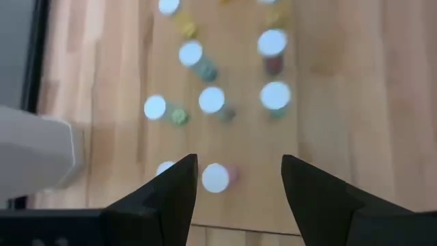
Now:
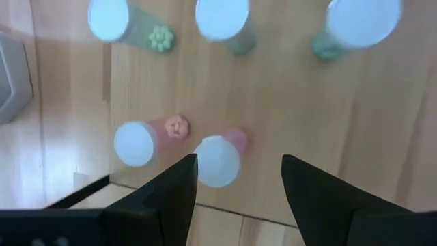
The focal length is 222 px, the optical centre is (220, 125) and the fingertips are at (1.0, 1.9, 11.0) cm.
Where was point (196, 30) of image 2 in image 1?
[199, 109]
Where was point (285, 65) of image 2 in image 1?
[254, 125]
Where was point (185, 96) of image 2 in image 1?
[195, 149]
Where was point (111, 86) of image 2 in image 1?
[147, 148]
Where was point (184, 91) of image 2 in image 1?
[194, 146]
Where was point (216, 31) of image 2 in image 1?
[209, 109]
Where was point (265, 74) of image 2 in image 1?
[242, 131]
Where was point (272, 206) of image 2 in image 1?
[266, 218]
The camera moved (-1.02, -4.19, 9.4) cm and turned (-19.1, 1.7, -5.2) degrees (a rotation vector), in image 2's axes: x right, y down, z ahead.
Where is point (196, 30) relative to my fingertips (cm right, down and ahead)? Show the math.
Same point in image 1: (199, 109)
Lens distortion: small
Corrected for the turn = (199, 109) rotated by (19.1, -1.7, 5.2) degrees = (195, 27)
Parallax in y = 27 - 30 = -3 px, too small to triangulate
Estimated depth ≈ 16.9 cm
Right of the camera = (x - centre x) · depth / focal length = (196 - 220) · 16.9 / 222 = -1.8 cm
Down from the camera = (y - centre y) · depth / focal length = (30 - 125) · 16.9 / 222 = -7.2 cm
Offset = (right, down, depth) - fingertips = (-1.8, -7.2, 16.9) - (1.0, 1.9, 11.0) = (-2.8, -9.1, 5.9) cm
Between the fingers? no
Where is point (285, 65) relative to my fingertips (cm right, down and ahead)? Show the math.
Same point in image 1: (254, 125)
Lens distortion: small
Corrected for the turn = (254, 125) rotated by (19.1, -1.7, 5.2) degrees = (252, 51)
Parallax in x = 252 - 285 = -33 px
Pixels from centre = 252 - 220 = 32 px
Depth = (focal length · move right - pixels from centre · move ahead) / parallax = (222 · (-1.02) - 32 · 9.4) / (-33) = (-226.44 - 300.8) / (-33) = -527.24 / (-33) = 16.0 cm
Right of the camera = (x - centre x) · depth / focal length = (285 - 220) · 16.0 / 222 = 4.7 cm
Down from the camera = (y - centre y) · depth / focal length = (65 - 125) · 16.0 / 222 = -4.3 cm
Offset = (right, down, depth) - fingertips = (4.7, -4.3, 16.0) - (1.0, 1.9, 11.0) = (3.7, -6.2, 5.0) cm
Between the fingers? no
